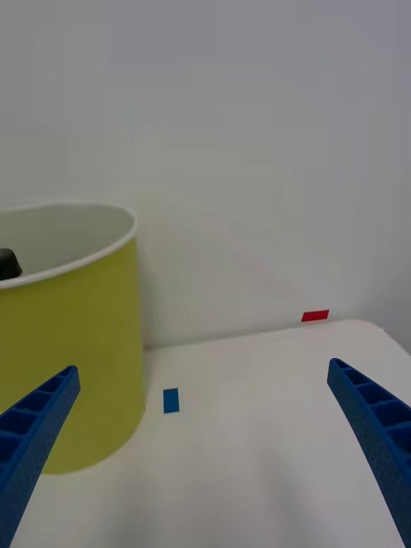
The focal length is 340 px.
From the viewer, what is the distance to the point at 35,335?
0.798 feet

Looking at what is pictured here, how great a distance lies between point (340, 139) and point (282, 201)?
99 mm

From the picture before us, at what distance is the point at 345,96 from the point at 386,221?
185mm

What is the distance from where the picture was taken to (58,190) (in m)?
0.373

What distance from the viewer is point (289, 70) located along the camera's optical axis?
357mm

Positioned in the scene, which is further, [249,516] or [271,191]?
[271,191]

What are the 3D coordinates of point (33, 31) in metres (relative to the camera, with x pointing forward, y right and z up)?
(0.308, -0.158, 0.226)

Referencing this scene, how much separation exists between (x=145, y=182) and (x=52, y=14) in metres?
0.172

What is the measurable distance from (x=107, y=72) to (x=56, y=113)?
2.57 inches

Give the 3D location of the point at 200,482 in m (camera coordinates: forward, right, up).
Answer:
(0.322, -0.003, -0.201)

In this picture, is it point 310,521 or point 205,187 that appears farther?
point 205,187

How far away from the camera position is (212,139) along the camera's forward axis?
1.238 ft

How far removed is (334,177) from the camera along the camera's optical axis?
426 millimetres

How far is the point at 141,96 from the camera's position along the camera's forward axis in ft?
1.128

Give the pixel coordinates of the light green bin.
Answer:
(68, 360)

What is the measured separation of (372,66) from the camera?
14.56 inches

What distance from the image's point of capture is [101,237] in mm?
375

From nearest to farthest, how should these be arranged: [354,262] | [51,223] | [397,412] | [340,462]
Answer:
[397,412]
[340,462]
[51,223]
[354,262]
